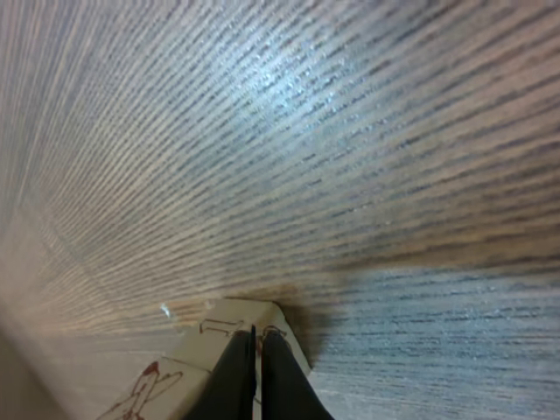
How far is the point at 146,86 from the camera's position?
108 mm

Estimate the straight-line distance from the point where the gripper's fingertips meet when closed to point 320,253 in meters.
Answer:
0.03

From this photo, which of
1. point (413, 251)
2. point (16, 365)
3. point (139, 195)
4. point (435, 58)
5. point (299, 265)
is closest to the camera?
point (435, 58)

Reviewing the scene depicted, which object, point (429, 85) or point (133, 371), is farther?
point (133, 371)

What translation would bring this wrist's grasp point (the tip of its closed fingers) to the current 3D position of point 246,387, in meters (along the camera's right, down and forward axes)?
(0.000, -0.002, -0.025)

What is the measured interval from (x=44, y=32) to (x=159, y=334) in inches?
5.81

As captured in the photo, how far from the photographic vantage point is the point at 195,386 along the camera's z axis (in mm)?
90

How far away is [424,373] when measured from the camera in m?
0.10

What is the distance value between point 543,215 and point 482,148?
0.050 ft

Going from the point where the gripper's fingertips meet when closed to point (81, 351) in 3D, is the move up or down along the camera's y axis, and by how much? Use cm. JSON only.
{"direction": "down", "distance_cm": 9.4}

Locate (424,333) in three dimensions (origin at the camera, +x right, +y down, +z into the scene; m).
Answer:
(0.035, 0.030, 0.094)

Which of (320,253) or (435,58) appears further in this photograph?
(320,253)

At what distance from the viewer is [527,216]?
6.8 centimetres

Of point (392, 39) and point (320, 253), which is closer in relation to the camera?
point (392, 39)

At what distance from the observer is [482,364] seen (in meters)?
0.09

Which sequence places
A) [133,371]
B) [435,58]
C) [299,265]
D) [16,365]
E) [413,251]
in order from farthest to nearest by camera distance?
[16,365], [133,371], [299,265], [413,251], [435,58]

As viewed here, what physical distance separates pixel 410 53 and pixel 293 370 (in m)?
0.06

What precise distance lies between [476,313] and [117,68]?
0.12 meters

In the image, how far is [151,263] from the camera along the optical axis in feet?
0.53

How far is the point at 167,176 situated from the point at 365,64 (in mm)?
76

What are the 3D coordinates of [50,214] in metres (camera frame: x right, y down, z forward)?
(-0.130, 0.002, 0.205)

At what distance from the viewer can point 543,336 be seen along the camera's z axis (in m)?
0.08

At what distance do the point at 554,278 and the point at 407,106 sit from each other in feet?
0.13

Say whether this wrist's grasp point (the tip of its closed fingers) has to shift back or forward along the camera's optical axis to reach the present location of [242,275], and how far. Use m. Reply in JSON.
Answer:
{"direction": "forward", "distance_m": 0.032}

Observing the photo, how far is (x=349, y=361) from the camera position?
116 mm

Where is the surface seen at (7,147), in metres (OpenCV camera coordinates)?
(-0.149, -0.034, 0.197)

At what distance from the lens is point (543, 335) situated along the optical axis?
0.254 feet
